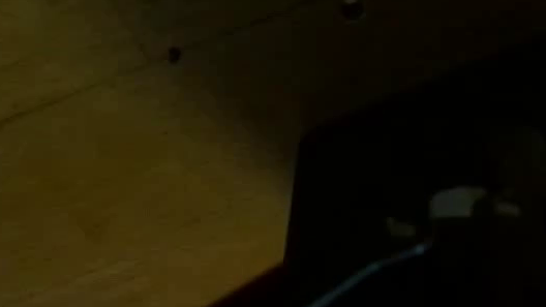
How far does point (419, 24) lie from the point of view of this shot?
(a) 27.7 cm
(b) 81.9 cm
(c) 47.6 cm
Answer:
(a) 27.7 cm
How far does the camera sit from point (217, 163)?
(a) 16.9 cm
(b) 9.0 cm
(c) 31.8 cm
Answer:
(c) 31.8 cm
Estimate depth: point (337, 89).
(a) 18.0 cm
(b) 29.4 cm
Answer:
(b) 29.4 cm
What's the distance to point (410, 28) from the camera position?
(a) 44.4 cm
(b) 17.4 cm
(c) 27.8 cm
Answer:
(c) 27.8 cm
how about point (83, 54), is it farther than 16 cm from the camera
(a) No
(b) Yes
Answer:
(b) Yes
